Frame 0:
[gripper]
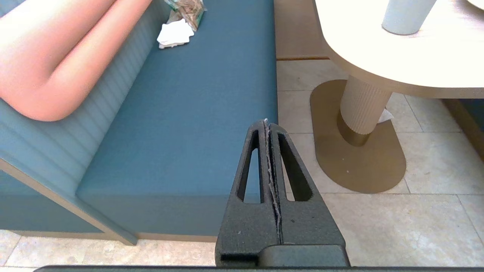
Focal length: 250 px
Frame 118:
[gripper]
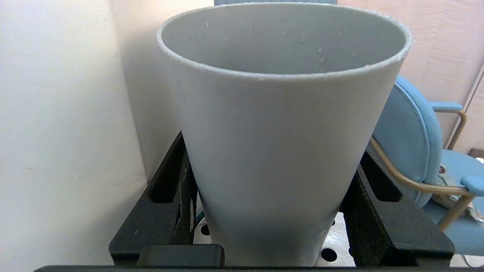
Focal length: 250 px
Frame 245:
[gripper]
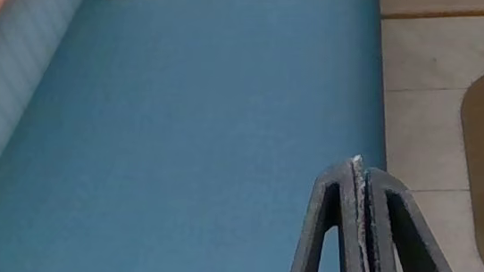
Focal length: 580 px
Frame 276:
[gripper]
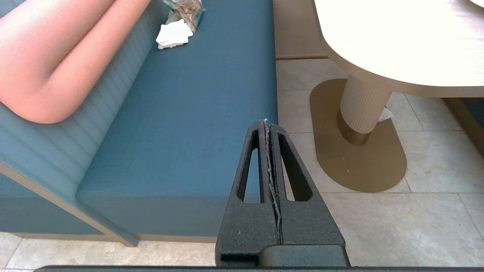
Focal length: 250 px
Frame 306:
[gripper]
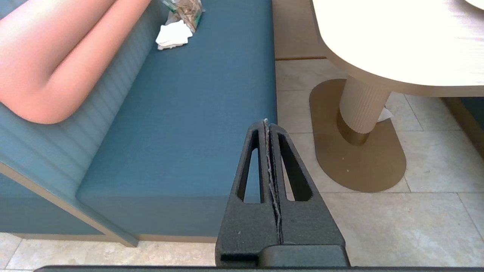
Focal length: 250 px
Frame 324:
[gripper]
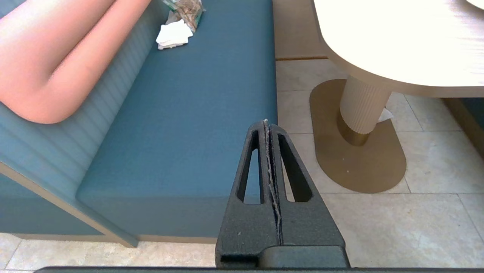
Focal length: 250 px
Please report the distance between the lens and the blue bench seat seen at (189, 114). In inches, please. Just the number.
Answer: 27.8
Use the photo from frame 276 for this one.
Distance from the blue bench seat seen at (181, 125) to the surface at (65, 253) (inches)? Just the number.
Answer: 28.8
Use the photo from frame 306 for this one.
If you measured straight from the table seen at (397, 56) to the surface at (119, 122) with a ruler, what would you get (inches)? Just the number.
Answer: 27.4
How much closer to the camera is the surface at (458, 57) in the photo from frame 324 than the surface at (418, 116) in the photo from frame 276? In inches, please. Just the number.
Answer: 32.3
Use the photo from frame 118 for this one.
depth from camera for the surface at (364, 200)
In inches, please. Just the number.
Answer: 3.2
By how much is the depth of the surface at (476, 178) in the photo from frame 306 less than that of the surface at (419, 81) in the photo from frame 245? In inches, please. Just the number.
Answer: 16.5
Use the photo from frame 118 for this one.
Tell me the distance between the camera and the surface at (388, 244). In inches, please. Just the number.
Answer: 2.6
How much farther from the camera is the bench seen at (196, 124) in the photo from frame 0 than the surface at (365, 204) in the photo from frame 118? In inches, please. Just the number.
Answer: 23.5
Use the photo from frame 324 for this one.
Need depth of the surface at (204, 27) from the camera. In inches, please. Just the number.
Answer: 40.4
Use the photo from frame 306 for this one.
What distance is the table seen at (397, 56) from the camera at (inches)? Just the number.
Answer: 13.7
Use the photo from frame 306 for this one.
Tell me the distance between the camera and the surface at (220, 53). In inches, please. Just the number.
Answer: 35.1
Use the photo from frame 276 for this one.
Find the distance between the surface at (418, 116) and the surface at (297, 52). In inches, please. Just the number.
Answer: 30.7
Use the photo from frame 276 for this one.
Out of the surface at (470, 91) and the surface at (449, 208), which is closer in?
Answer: surface at (470, 91)
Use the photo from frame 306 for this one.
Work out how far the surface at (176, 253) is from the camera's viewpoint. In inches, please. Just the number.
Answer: 34.8
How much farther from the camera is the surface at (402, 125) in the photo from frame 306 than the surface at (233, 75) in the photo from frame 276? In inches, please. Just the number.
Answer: 13.8
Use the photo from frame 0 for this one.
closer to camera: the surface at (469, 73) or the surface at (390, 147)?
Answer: surface at (469, 73)
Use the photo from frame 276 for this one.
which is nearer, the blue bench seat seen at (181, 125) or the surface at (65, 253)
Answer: blue bench seat seen at (181, 125)
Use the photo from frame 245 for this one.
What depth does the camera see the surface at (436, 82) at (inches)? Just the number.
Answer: 53.6
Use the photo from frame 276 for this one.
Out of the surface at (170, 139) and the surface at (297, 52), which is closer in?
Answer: surface at (170, 139)
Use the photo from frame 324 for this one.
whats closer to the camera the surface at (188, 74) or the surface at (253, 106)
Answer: surface at (253, 106)
